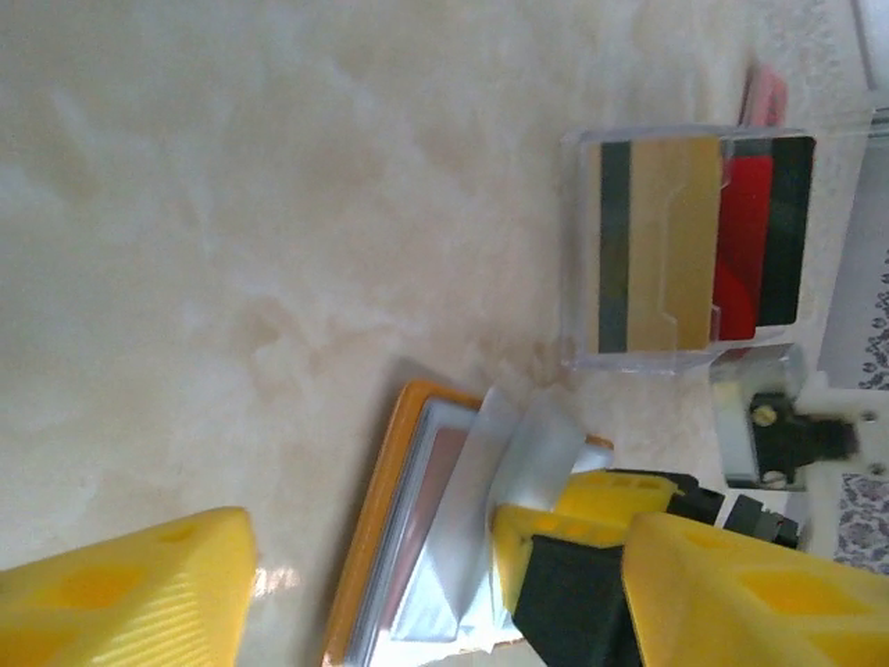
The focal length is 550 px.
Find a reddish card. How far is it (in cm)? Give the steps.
Position in the image: (745, 207)
Edges: (734, 339), (749, 158)
Apparent span = √((749 - 734)² + (339 - 158)²) = 182 px
Physical span ≈ 8.3 cm
Depth = focal length · physical span / apparent span = 550 · 8.3 / 182 = 25.1 cm
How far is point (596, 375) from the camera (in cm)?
28.2
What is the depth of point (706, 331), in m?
0.244
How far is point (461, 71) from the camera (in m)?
0.186
